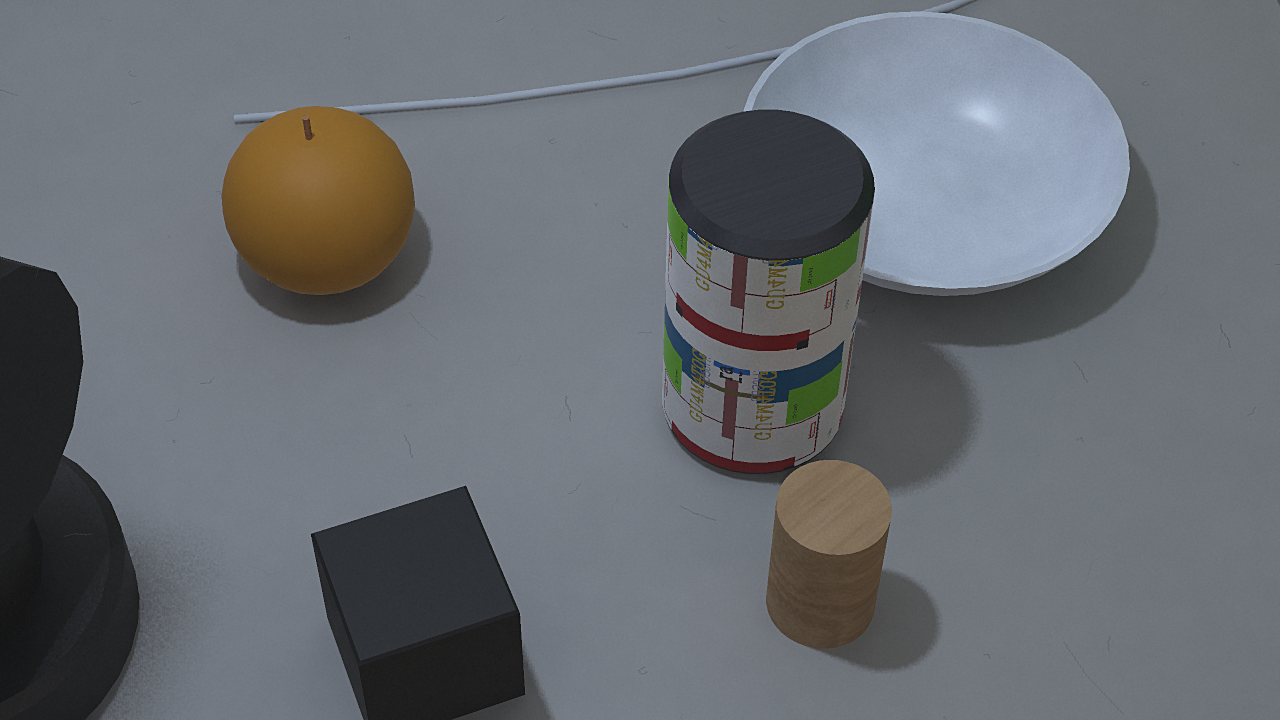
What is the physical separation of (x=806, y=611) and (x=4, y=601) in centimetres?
25.4

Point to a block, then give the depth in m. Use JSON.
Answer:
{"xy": [421, 610], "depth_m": 0.642}

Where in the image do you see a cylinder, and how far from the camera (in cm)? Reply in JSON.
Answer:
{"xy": [827, 553], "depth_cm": 65.2}

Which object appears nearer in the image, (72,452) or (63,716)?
(63,716)

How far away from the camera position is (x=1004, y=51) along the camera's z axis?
2.750 feet

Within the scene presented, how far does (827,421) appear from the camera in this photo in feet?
2.392

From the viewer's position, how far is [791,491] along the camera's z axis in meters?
0.667

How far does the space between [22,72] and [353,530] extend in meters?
0.316

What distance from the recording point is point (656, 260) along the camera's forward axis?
804 mm

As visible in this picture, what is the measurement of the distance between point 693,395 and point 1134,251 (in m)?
0.205

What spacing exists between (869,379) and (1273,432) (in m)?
0.147

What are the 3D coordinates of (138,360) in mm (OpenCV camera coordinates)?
(-185, 0, 770)

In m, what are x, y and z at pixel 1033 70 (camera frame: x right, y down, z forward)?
(0.157, -0.116, 0.834)

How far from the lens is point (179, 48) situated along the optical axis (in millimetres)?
876

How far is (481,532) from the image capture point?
0.661 meters

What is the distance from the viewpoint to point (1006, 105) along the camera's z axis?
0.840 m

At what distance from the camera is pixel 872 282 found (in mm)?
764

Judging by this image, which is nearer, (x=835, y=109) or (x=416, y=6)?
(x=835, y=109)
